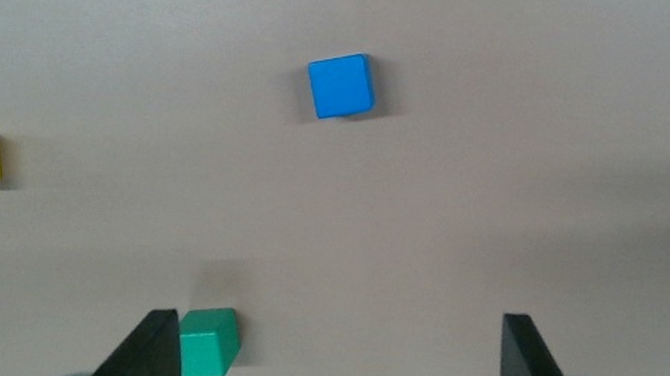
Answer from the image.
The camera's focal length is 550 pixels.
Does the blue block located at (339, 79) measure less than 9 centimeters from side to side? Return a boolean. true
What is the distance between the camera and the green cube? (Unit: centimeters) 52 centimeters
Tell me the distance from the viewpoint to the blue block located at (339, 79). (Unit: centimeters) 47 centimeters
